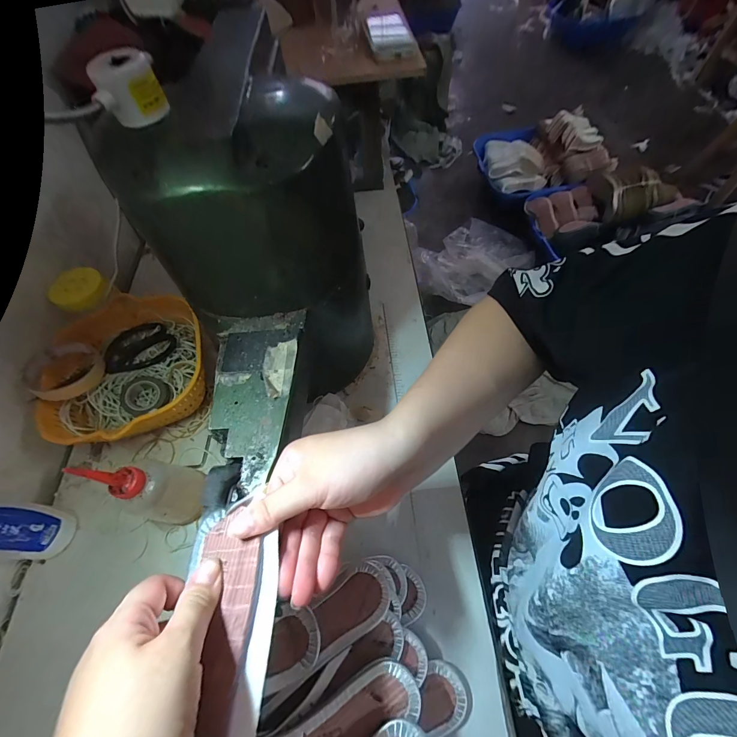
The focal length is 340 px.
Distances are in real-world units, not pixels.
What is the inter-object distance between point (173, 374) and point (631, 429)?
1.654ft

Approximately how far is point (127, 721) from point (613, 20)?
244.4 centimetres

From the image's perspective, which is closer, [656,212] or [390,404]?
[390,404]

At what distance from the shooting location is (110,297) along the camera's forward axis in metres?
0.47

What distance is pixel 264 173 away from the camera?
0.804 feet

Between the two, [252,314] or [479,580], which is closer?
[252,314]

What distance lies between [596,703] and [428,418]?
0.617ft

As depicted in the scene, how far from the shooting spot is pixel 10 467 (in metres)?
0.40

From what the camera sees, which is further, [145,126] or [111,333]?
[111,333]

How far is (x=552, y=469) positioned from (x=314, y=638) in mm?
242

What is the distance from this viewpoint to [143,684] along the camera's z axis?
0.15m

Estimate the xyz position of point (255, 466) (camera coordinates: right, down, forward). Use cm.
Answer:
(-8.9, 7.6, 26.6)

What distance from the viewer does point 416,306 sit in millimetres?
570

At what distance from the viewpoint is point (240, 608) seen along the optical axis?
8.25 inches

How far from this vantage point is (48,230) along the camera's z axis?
0.51m

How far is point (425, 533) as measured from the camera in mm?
399

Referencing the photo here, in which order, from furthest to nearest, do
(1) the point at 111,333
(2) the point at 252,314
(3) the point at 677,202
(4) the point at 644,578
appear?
(3) the point at 677,202 > (1) the point at 111,333 > (2) the point at 252,314 > (4) the point at 644,578

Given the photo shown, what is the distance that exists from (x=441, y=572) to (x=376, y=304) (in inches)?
15.48

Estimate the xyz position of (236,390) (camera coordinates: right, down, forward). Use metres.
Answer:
(-0.116, 0.019, 0.300)

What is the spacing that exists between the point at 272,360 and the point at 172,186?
0.15 m

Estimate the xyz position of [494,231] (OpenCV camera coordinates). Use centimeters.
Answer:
(56.2, -61.3, 152.0)

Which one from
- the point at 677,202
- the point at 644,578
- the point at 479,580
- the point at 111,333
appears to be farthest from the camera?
the point at 677,202

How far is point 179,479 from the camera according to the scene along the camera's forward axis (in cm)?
41.2
